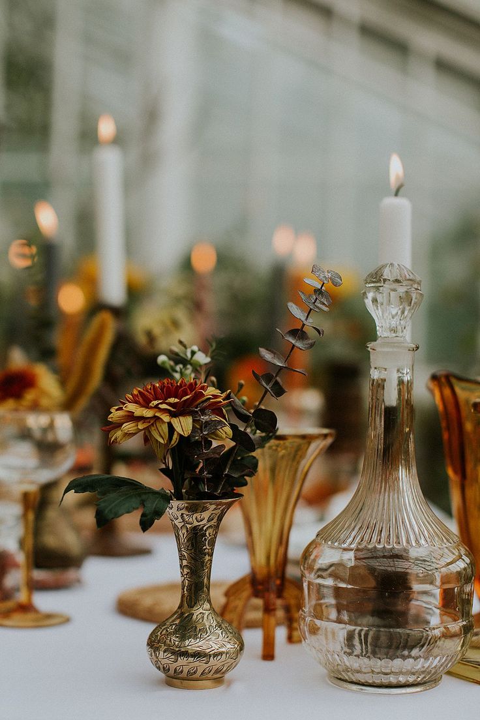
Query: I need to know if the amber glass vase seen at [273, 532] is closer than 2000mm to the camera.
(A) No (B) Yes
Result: (B) Yes
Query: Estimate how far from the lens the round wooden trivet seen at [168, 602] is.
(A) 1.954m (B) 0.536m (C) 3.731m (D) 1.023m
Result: (D) 1.023m
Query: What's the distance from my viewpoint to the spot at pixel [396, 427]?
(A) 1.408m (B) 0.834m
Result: (B) 0.834m
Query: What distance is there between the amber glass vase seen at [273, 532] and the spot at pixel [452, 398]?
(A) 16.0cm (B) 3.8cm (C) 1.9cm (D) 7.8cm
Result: (A) 16.0cm
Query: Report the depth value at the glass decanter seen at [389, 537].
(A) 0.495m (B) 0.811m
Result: (B) 0.811m
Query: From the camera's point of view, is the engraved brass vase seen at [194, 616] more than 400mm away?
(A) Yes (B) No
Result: (A) Yes
